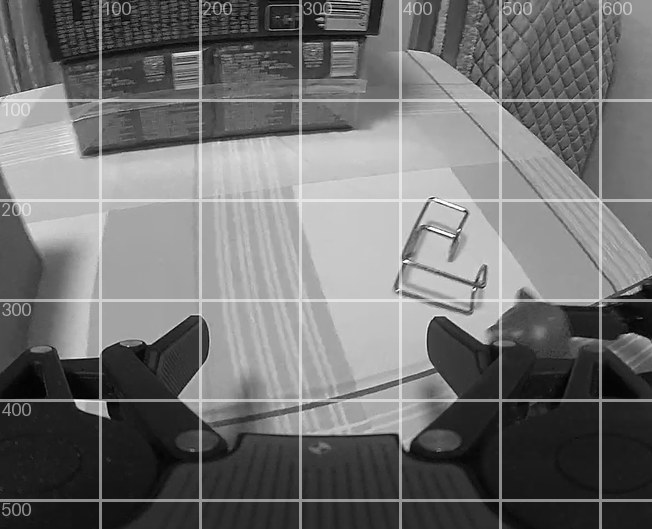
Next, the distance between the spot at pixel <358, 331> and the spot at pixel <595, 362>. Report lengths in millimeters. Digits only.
167

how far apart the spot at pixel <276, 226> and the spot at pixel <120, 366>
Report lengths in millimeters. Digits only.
213

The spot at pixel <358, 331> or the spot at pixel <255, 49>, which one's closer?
spot at pixel <358, 331>

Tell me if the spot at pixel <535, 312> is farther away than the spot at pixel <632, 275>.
no

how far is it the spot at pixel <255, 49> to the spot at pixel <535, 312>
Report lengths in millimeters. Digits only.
279

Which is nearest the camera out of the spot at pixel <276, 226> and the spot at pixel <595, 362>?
spot at pixel <595, 362>

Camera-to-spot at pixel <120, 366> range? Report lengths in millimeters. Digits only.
85

